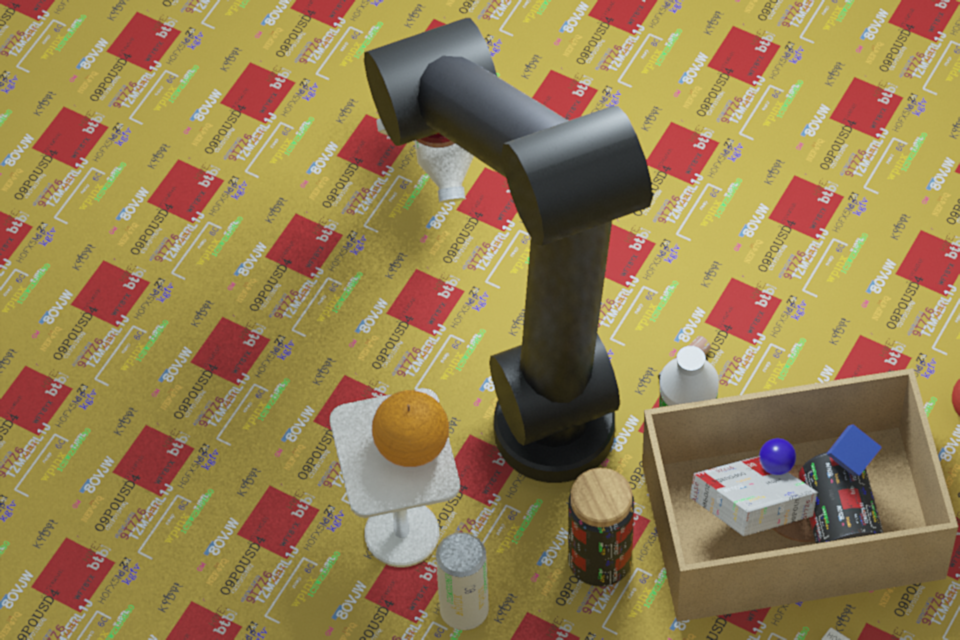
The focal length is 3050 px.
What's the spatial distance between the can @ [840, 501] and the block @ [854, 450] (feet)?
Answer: 0.2ft.
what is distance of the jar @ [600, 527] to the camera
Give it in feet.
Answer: 10.6ft.
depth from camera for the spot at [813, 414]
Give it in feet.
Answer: 11.1ft.
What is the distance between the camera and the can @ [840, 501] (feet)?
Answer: 10.9ft.
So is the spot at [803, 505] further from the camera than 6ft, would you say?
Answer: Yep.
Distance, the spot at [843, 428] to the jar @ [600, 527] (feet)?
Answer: 1.2ft.
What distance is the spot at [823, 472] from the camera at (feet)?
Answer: 10.9ft.
